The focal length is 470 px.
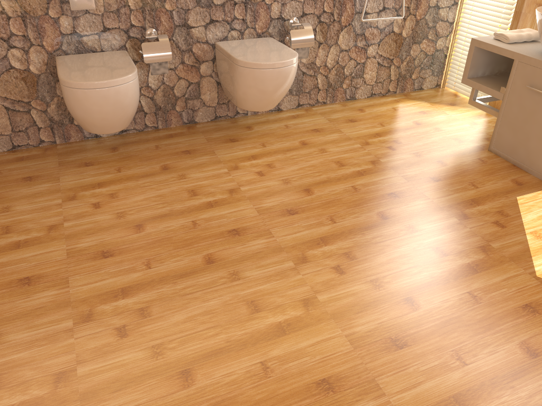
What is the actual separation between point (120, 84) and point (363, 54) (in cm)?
175

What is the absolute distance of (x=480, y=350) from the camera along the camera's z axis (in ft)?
5.02

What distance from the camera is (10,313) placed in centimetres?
164

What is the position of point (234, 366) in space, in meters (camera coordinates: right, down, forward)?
(-0.11, 0.51, 1.46)

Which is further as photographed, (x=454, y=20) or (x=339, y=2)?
(x=454, y=20)

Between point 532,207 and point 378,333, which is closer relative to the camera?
point 378,333

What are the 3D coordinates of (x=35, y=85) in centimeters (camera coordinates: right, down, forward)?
(-127, -63, 253)

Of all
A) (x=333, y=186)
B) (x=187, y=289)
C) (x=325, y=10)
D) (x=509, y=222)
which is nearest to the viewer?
(x=187, y=289)

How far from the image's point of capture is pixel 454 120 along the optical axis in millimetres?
3137

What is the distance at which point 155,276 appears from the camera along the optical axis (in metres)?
1.81

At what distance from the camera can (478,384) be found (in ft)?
4.66

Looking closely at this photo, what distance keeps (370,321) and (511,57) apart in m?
1.74

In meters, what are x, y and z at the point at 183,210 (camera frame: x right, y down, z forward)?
(-0.41, 0.04, 2.19)

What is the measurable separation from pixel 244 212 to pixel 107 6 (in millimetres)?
1339

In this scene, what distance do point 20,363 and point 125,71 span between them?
4.65ft

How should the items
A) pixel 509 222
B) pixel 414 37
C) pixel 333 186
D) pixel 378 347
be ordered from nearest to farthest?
pixel 378 347 → pixel 509 222 → pixel 333 186 → pixel 414 37

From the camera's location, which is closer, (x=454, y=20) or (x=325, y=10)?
(x=325, y=10)

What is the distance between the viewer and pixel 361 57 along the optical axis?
3.24 meters

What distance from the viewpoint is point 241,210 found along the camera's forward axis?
2200 mm

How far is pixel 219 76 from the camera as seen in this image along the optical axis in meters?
2.88

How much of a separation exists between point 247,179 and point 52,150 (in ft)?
3.84

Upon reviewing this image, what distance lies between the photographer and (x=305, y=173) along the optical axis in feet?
8.21

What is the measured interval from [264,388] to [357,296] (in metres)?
0.52
